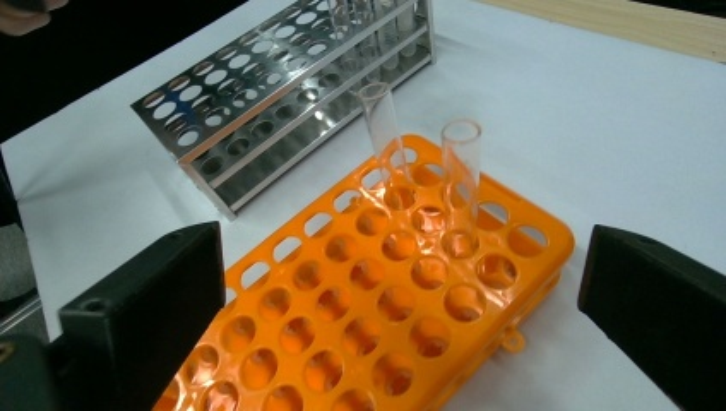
From point (559, 136), how far is point (279, 391) (meters)? 0.253
Could you estimate how far point (559, 136) is from the camera (meters)? 0.276
Point (286, 161) is how far from the camera (meters)? 0.306
What's the z-distance of point (391, 72) from the camera (meters)? 0.340
Estimate the real-world distance between point (286, 161) and point (72, 235). Measure in meters. 0.210
